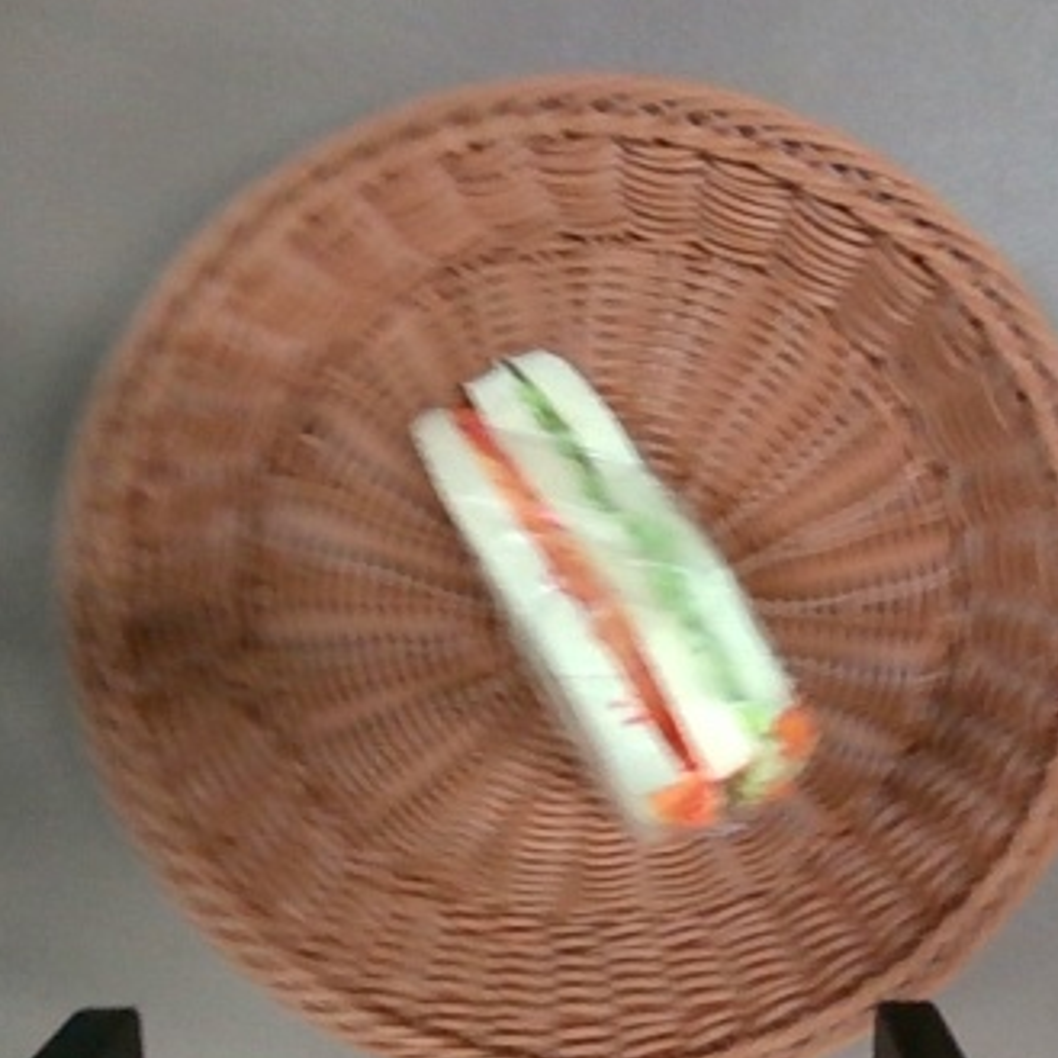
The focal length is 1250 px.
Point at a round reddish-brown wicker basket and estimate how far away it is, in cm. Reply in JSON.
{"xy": [336, 763], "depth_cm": 39.7}
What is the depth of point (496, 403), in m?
0.341
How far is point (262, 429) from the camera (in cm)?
36.1
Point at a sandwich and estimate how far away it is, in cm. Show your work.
Pixel: (631, 619)
Edge pixels: (523, 646), (707, 541)
Apparent size = sqrt((707 - 523)**2 + (646 - 541)**2) = 212 px
Real size ~ 5.1 cm
Distance from the camera = focal length * real size / apparent size = 1250 * 5.1 / 212 = 30.1 cm
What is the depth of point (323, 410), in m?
0.367
